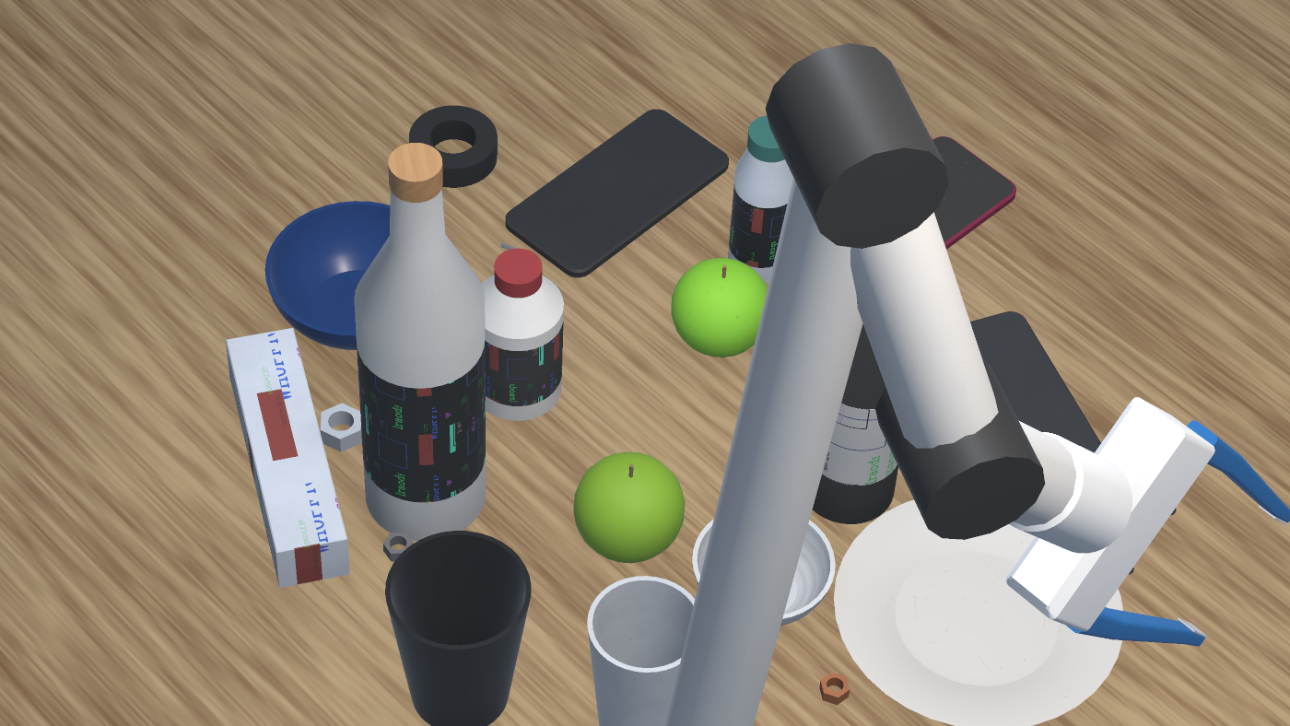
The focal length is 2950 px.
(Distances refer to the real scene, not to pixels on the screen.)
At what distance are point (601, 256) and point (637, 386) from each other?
109 millimetres

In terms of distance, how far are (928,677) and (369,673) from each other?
33.7cm

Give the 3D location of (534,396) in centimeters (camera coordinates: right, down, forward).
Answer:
(-7.0, 2.2, 188.8)

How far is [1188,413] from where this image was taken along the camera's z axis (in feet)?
6.330

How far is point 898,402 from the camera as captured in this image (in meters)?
1.215

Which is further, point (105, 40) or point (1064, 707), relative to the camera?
point (105, 40)

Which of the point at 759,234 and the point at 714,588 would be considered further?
the point at 759,234

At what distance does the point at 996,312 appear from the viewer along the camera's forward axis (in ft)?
6.493

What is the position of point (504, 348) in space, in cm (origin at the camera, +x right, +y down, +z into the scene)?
(-8.8, -0.9, 185.0)

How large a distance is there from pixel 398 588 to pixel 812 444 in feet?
1.679

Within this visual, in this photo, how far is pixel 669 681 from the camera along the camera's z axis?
1.666 meters

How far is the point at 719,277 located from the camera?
1909 millimetres

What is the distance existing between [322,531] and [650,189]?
380 mm

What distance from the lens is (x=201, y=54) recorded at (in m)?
2.108

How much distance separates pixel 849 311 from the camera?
1188 mm

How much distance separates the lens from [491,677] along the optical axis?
5.584 ft

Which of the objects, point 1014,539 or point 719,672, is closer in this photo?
point 719,672
